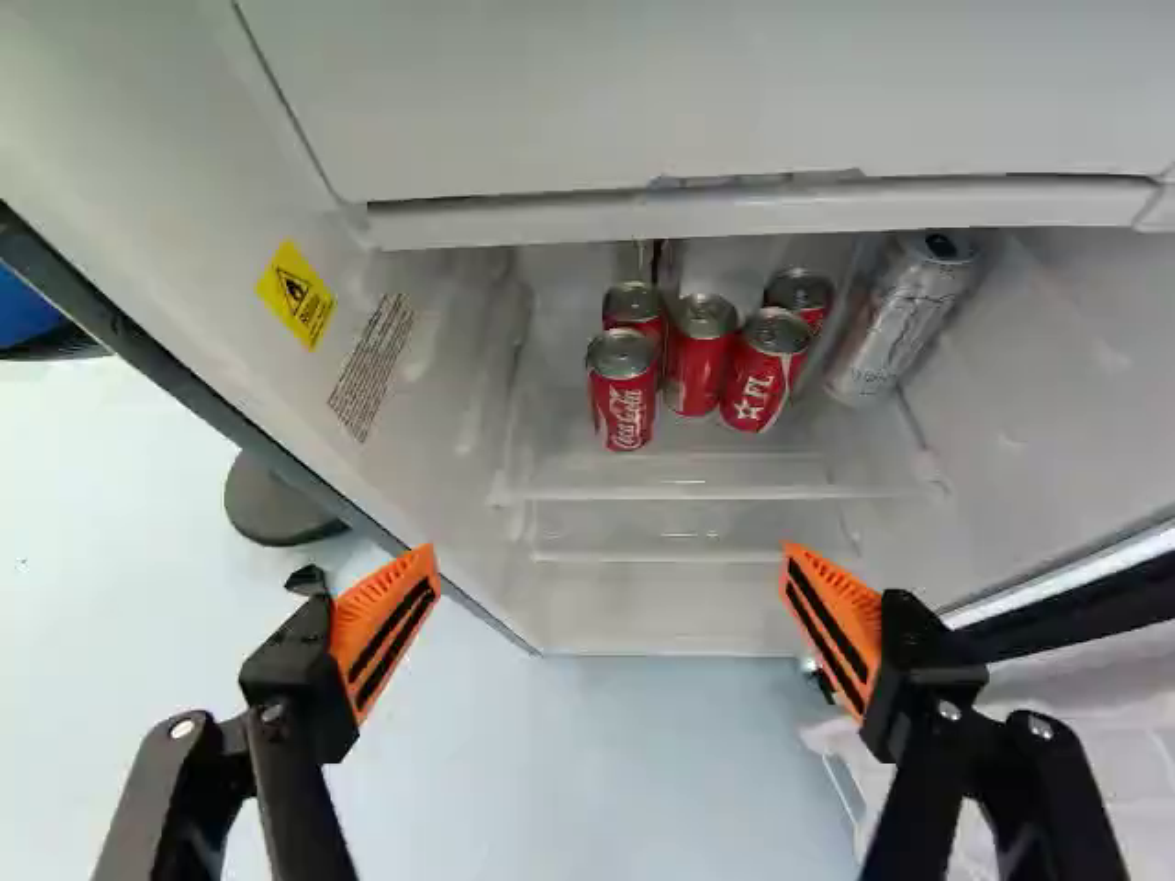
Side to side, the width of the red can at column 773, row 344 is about 0.05 m.
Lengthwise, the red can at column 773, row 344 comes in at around 0.11 m.
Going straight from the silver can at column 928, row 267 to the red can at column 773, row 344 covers 0.11 m.
